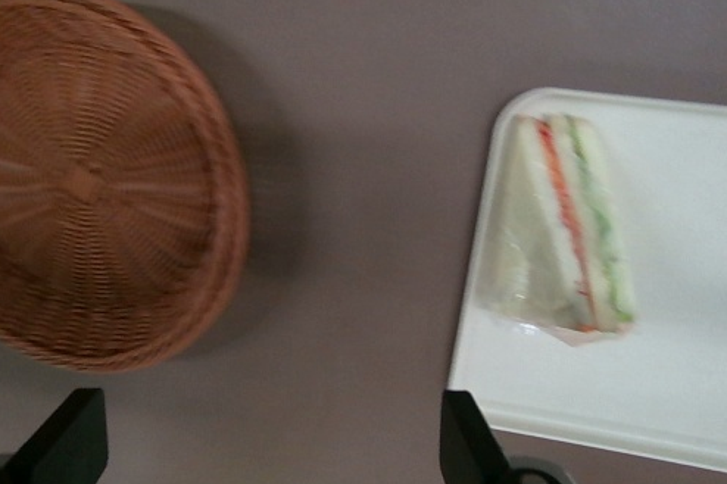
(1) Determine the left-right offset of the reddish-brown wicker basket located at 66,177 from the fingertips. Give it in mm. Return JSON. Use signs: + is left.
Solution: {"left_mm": 188}
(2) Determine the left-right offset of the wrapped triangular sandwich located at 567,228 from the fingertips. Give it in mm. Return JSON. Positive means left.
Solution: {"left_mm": -170}
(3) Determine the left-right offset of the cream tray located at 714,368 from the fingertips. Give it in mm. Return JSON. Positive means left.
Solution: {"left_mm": -302}
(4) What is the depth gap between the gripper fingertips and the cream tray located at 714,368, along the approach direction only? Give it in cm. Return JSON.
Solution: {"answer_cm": 23.6}
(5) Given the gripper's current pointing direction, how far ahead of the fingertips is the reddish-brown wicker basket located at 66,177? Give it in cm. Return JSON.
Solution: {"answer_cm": 30.1}
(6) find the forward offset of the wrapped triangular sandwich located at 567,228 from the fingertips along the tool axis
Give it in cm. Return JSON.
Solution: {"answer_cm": 20.1}
